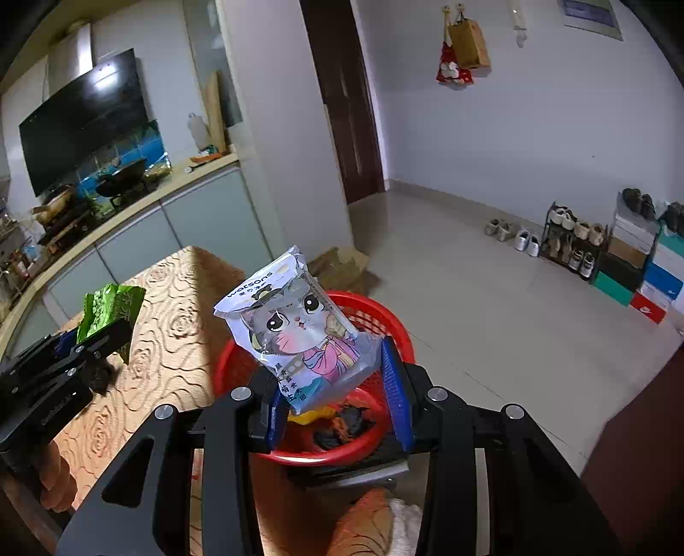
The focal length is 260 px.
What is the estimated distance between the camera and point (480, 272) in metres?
1.250

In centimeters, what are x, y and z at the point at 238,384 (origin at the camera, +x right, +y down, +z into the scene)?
(-11.3, 11.6, 26.3)

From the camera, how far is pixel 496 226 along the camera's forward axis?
56.27 inches

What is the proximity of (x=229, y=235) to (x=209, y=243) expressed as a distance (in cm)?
10.0

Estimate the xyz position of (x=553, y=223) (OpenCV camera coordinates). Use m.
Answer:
(1.195, -0.318, 1.089)

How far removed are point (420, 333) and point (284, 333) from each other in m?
1.043

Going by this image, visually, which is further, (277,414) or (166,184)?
(166,184)

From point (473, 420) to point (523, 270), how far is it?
147.5cm

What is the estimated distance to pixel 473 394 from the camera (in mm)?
783

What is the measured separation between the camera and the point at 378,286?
132.0cm

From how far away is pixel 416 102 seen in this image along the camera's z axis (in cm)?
158.3

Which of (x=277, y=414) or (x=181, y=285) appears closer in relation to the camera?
(x=277, y=414)

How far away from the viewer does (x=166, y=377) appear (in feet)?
0.815

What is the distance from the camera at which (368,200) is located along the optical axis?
2214mm

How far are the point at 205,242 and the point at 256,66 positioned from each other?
2.513ft

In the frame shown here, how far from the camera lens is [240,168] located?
3.329ft

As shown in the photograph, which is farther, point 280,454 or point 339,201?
point 339,201

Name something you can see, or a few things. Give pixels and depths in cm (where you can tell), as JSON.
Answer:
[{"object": "round red plastic mesh basket", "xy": [385, 325]}, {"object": "crinkled white plastic packet", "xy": [299, 329], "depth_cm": 9.0}]
